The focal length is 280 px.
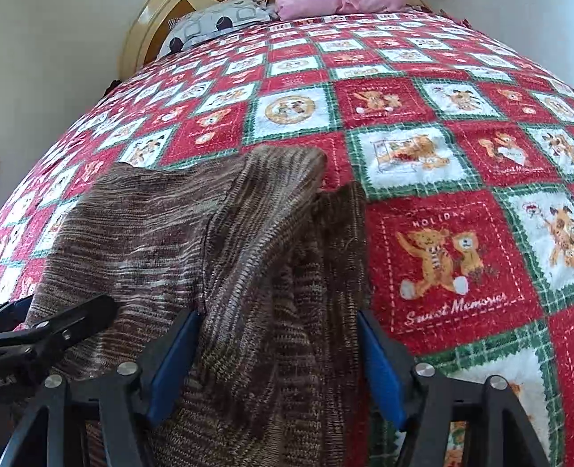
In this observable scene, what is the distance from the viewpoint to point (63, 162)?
0.406 metres

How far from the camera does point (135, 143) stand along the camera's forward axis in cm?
31.1

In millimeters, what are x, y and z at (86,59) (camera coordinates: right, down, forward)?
(-1353, -1217, 1207)

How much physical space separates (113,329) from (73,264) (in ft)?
0.195

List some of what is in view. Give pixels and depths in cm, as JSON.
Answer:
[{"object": "bedspread", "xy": [472, 201], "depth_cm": 13.5}]

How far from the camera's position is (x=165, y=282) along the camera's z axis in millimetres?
118

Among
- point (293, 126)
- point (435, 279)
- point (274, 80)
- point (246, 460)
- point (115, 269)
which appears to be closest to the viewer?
point (246, 460)

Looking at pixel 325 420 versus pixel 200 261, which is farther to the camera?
pixel 200 261

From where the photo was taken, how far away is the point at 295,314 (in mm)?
100

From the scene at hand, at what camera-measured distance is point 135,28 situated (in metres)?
1.111

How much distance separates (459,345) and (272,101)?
28.0 cm

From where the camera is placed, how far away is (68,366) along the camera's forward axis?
10.5cm

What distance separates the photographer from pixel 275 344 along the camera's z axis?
0.304ft

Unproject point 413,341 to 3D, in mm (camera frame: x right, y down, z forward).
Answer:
(51, 43, 96)

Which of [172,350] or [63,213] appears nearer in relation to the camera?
[172,350]

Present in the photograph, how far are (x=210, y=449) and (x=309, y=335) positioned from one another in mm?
57

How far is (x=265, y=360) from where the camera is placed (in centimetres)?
8.7

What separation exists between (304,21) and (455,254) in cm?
97.4
